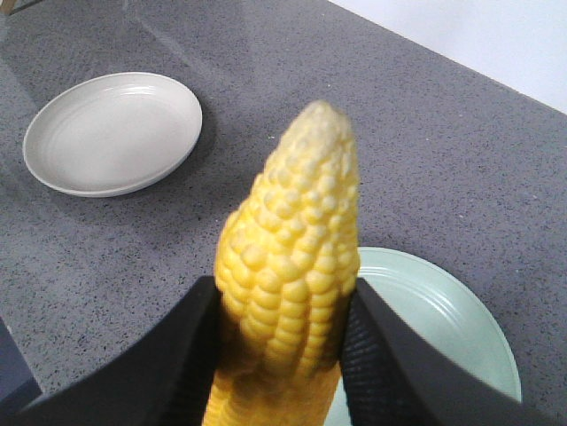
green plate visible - Yes
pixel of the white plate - column 110, row 134
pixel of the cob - column 289, row 258
